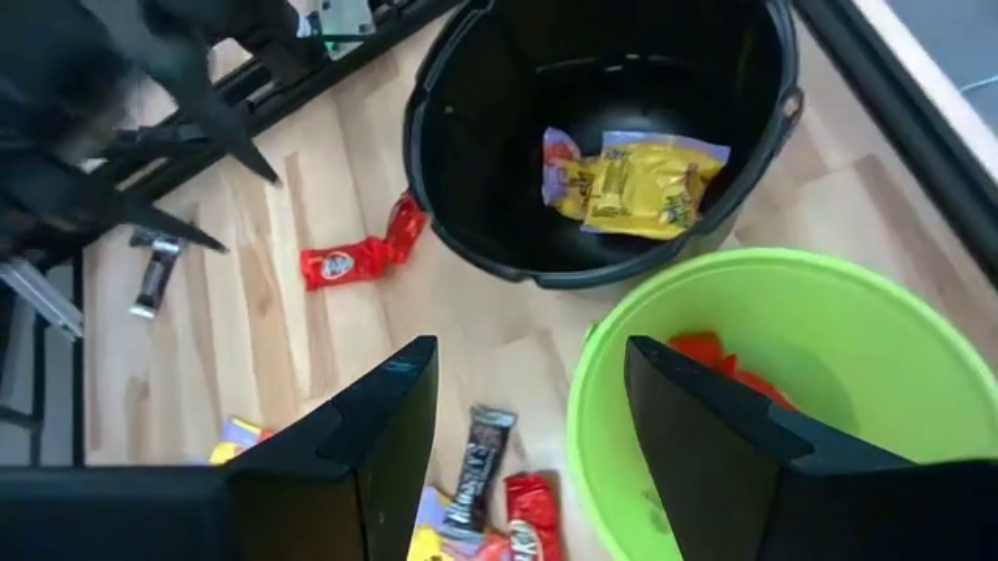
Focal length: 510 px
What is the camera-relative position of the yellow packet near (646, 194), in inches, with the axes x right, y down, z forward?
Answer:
(3.6, -2.0, 12.2)
